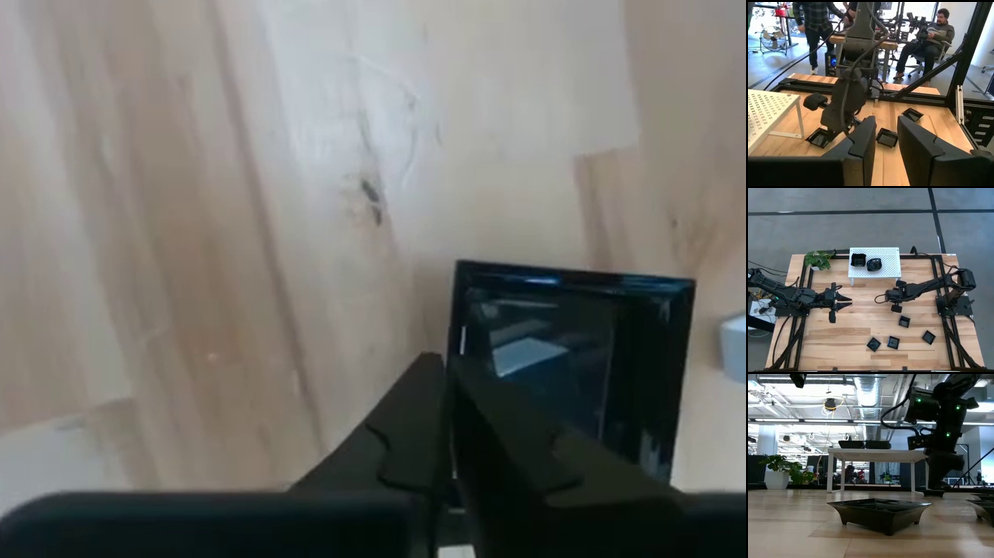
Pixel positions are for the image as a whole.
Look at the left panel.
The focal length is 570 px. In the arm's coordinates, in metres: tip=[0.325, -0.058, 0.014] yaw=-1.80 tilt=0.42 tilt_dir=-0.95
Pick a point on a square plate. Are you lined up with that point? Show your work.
Square plate: pixel (601, 356)
Spot straight below the gripper: (410, 356)
Error right in the image ≈ 0.040 m
Error up in the image ≈ 0.001 m
Image right, in the arm's axes = (cos(yaw), sin(yaw)) = (cos(-1.80), sin(-1.80)) = (-0.227, -0.974)
Image up, in the arm's axes = (-sin(yaw), cos(yaw)) = (0.974, -0.227)
Move = error right × image right + error up × image up = 0.040 × (-0.227, -0.974) + 0.001 × (0.974, -0.227) = (-0.008, -0.039) m
Goal = tip + move = (0.325, -0.058) + (-0.008, -0.039) = (0.317, -0.097) m
Distance to move = √((-0.008)² + (-0.039)²) = 0.040 m
Lined up (within 0.02 m)? 0.040 ≥ 0.02, so no
